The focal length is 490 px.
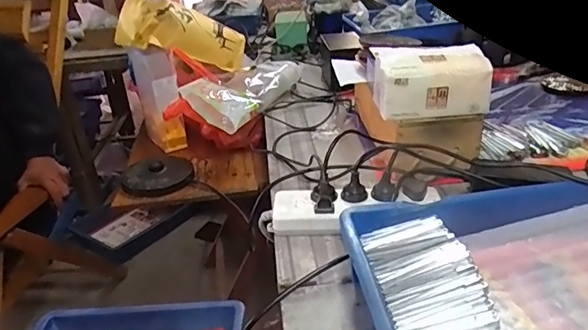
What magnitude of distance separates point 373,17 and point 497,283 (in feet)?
3.171

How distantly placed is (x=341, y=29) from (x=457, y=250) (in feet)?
3.263

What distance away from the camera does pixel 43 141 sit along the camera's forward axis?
1.124m

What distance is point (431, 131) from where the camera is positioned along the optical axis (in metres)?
0.698

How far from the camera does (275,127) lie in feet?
3.020

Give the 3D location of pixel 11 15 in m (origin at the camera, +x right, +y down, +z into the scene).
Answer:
(-0.580, -0.308, 1.001)

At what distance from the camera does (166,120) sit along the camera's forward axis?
39.60 inches

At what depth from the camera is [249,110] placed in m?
0.958

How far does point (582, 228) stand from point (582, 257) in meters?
0.053

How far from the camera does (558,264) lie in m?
0.546

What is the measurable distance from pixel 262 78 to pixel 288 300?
638 mm

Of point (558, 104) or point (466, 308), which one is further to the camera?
point (558, 104)

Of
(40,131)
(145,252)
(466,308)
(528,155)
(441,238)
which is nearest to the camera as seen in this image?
(466,308)

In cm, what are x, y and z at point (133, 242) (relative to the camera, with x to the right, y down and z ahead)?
(-52.6, 25.3, 159.2)

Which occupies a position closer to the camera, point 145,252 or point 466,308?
point 466,308

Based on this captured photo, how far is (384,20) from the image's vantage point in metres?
1.314

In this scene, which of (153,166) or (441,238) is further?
(153,166)

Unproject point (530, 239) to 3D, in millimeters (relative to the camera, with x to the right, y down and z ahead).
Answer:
(284, 89, 586)

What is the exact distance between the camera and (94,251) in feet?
4.982

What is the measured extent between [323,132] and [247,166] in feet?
0.696

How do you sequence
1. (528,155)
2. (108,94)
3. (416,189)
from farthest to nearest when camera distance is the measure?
1. (108,94)
2. (528,155)
3. (416,189)

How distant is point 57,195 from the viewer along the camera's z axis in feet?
3.613

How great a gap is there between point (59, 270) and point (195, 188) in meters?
0.769
